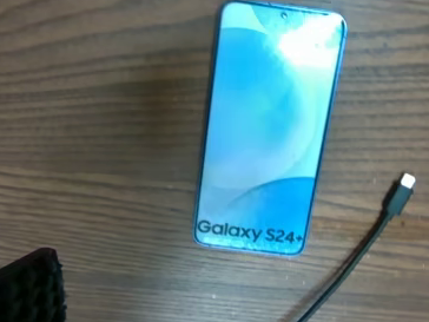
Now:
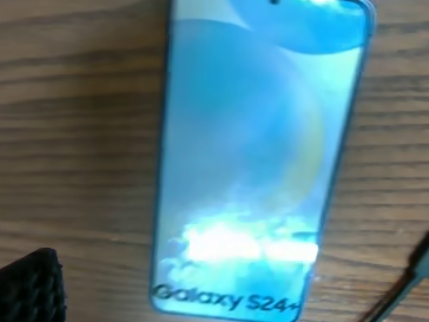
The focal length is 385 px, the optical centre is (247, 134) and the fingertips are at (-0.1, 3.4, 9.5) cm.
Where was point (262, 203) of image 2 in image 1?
[274, 159]
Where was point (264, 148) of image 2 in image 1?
[277, 116]
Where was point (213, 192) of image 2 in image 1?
[242, 151]
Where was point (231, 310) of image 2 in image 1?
[253, 242]
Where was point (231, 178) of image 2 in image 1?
[254, 139]
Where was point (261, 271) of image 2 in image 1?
[274, 210]
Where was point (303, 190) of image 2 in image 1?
[303, 147]
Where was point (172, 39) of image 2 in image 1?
[219, 40]
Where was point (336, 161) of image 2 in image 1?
[326, 126]
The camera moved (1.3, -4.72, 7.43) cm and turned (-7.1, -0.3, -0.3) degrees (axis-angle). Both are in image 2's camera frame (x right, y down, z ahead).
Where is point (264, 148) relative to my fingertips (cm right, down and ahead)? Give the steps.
Match in image 1: (277, 116)
Lens distortion: small
Without the rotation = (277, 116) rotated by (7.1, 0.3, 0.3) degrees = (280, 68)
Parallax in y = 68 − 148 = -80 px
Pixels from centre = 68 − 134 = -66 px
Depth = (focal length × move down − pixels from centre × move ahead) ÷ parallax = (385 × (-4.72) − (-66) × 7.43) ÷ (-80) = (-1817.2 − (-490.38)) ÷ (-80) = -1326.82 ÷ (-80) = 16.6 cm
Right of the camera = (x − centre x) × depth ÷ focal length = (264 − 247) × 16.6 ÷ 385 = 0.7 cm
Down from the camera = (y − centre y) × depth ÷ focal length = (148 − 134) × 16.6 ÷ 385 = 0.6 cm
Offset = (right, down, depth) − fingertips = (0.7, 0.6, 16.6) − (-0.1, 3.4, 9.5) = (0.8, -2.8, 7.1) cm
Between the fingers? no
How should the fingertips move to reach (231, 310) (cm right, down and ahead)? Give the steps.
Match in image 1: (253, 242)
Lens distortion: small
Without the rotation = (253, 242) rotated by (7.1, 0.3, 0.3) degrees = (254, 192)
Parallax in y = 192 − 310 = -118 px
Pixels from centre = 192 − 134 = 58 px
Depth = (focal length × move down − pixels from centre × move ahead) ÷ parallax = (385 × (-4.72) − 58 × 7.43) ÷ (-118) = (-1817.2 − 430.94) ÷ (-118) = -2248.14 ÷ (-118) = 19.1 cm
Right of the camera = (x − centre x) × depth ÷ focal length = (231 − 247) × 19.1 ÷ 385 = -0.8 cm
Down from the camera = (y − centre y) × depth ÷ focal length = (310 − 134) × 19.1 ÷ 385 = 8.7 cm
Offset = (right, down, depth) − fingertips = (-0.8, 8.7, 19.1) − (-0.1, 3.4, 9.5) = (-0.7, 5.3, 9.6) cm
Between the fingers? no
